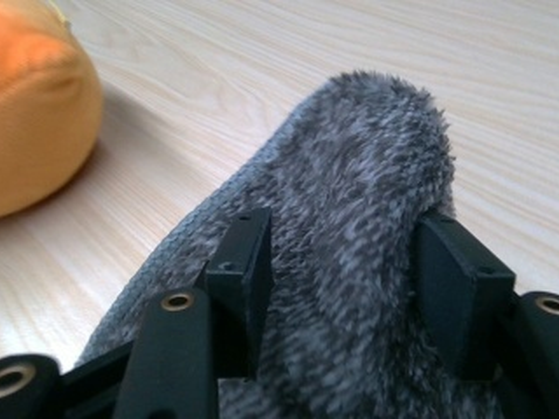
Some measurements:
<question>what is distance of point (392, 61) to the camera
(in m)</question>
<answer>~0.269 meters</answer>
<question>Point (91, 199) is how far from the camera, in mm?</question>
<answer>~210 millimeters</answer>
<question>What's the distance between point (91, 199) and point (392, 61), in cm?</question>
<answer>~21.7 centimeters</answer>
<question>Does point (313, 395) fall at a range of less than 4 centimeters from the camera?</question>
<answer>no</answer>
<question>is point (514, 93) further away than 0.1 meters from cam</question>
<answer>yes</answer>
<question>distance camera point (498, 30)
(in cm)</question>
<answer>~28.5 centimeters</answer>
